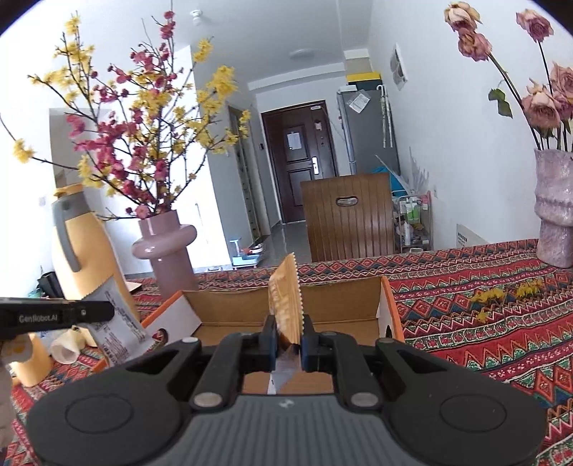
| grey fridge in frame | 1 |
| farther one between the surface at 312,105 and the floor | surface at 312,105 |
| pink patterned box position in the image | No pink patterned box visible |
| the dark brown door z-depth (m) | 4.5 |
